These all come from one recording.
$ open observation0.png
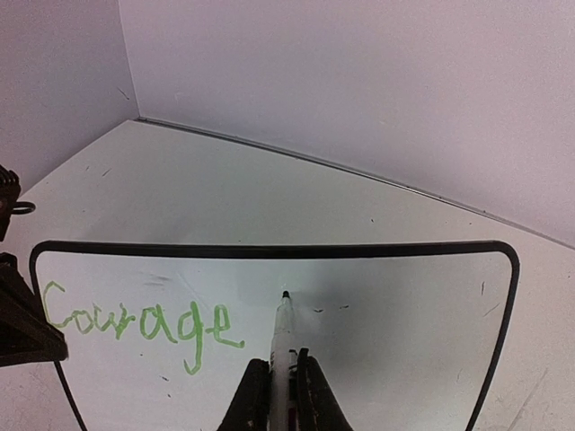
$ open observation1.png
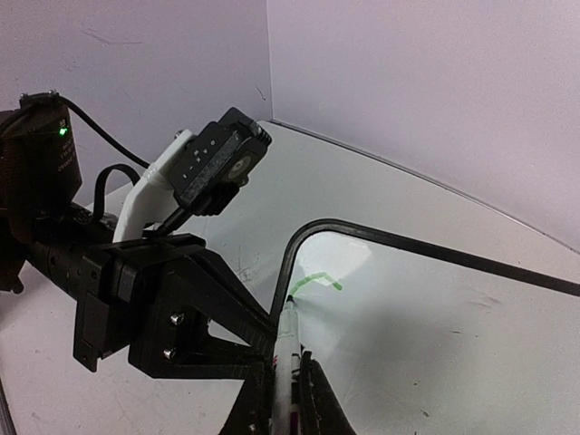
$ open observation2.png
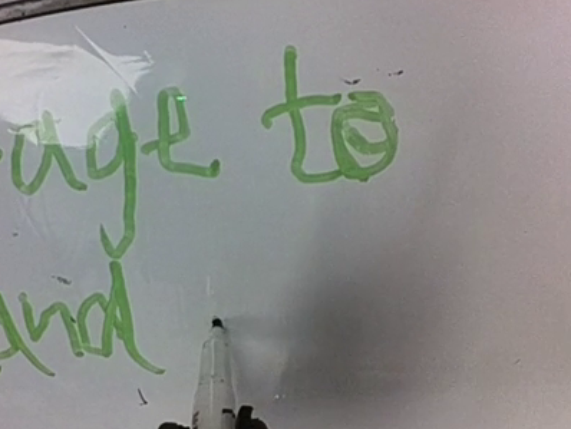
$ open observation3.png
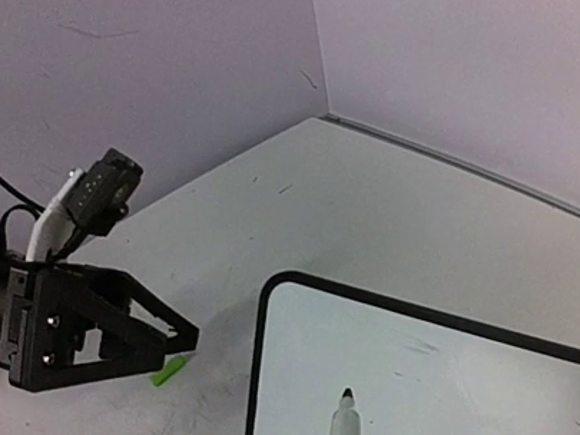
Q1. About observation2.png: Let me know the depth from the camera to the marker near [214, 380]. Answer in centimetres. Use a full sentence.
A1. The distance from the camera to the marker near [214, 380] is 10.9 centimetres.

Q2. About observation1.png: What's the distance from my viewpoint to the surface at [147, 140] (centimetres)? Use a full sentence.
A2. The surface at [147, 140] has a depth from the camera of 57.7 centimetres.

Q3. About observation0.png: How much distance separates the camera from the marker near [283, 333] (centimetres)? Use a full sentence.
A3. The photo places the marker near [283, 333] at a depth of 11.0 centimetres.

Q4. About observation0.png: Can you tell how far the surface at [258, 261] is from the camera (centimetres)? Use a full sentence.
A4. Seen from the camera, the surface at [258, 261] lies at a depth of 14.0 centimetres.

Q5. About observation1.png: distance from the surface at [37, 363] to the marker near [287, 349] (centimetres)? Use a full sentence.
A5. Going straight from the surface at [37, 363] to the marker near [287, 349] covers 35.9 centimetres.

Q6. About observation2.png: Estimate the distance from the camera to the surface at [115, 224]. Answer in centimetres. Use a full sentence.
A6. The surface at [115, 224] appears at a camera distance of 13.1 centimetres.

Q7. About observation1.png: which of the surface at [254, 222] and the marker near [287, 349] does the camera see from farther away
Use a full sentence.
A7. From the camera's viewpoint, the farther of the surface at [254, 222] and the marker near [287, 349] is the surface at [254, 222].

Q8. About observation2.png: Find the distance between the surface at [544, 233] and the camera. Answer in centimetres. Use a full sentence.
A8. The photo places the surface at [544, 233] at a depth of 14.8 centimetres.

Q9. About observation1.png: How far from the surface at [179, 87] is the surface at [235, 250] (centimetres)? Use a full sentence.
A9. distance from the surface at [235, 250] to the surface at [179, 87] is roughly 38.3 centimetres

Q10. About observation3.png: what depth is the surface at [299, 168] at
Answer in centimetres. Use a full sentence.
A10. The z-distance from the camera to the surface at [299, 168] is 74.3 centimetres.

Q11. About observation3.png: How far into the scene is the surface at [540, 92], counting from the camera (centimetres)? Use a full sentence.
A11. The z-distance from the camera to the surface at [540, 92] is 55.2 centimetres.

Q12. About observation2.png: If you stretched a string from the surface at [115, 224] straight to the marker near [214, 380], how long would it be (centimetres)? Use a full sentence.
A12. The distance of the surface at [115, 224] from the marker near [214, 380] is about 5.2 centimetres.

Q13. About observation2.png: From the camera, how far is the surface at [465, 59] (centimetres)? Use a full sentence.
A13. The range from the camera to the surface at [465, 59] is 12.9 centimetres.

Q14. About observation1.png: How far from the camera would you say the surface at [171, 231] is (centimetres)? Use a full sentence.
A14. The surface at [171, 231] has a depth from the camera of 16.0 centimetres.

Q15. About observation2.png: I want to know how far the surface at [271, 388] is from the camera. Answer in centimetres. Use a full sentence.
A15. The photo places the surface at [271, 388] at a depth of 15.2 centimetres.

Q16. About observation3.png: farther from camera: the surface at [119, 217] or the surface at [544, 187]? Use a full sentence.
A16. Of the two, the surface at [119, 217] and the surface at [544, 187], the farther is the surface at [544, 187].

